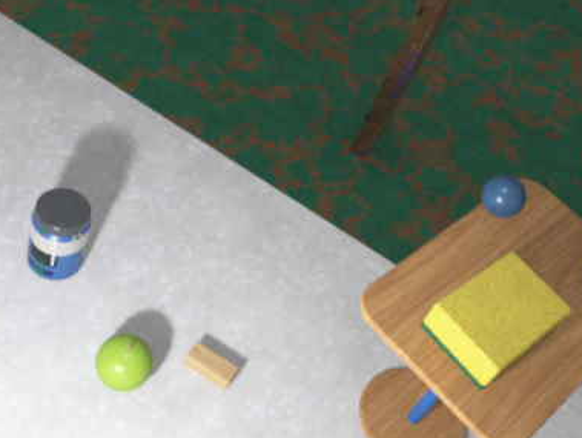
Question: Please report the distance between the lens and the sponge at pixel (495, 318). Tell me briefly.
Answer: 76.6 cm or so.

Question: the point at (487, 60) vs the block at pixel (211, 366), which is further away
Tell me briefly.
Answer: It's the point at (487, 60).

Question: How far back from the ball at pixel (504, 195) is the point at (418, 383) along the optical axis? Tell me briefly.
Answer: By about 19.7 cm.

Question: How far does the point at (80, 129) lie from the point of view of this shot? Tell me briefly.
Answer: 116.0 cm.

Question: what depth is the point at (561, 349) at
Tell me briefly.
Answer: 81.3 cm.

